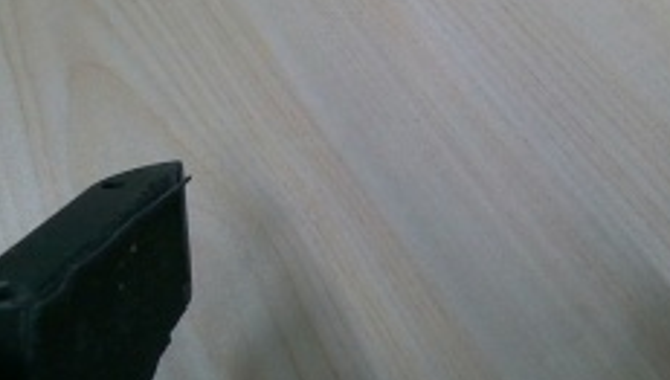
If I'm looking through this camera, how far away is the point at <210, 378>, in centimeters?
Depth: 11.3 cm.
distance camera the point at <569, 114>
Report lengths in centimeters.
It's roughly 12.4 cm from the lens.
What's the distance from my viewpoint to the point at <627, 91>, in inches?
Depth: 4.9 in.
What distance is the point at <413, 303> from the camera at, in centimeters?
I'd estimate 11.3 cm.
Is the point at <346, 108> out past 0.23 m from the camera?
nope
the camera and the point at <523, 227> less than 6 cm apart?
nope
